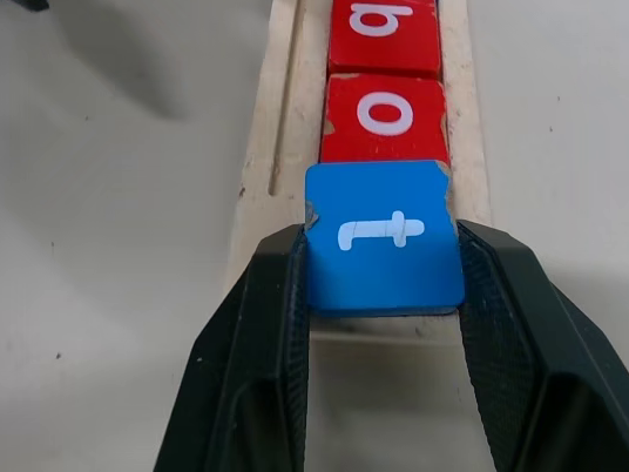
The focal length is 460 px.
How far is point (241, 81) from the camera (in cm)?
13.1
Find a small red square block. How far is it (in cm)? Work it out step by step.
Location: (385, 32)
Edge pixels: (331, 31), (437, 36)
Size in the image = √((437 − 331)² + (36 − 31)²) = 106 px
Real size ≈ 3.0 cm
Distance = focal length × real size ÷ size in the image = 460 × 3.0 ÷ 106 = 13.0 cm
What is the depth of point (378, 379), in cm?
9.3
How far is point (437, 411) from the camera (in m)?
0.090
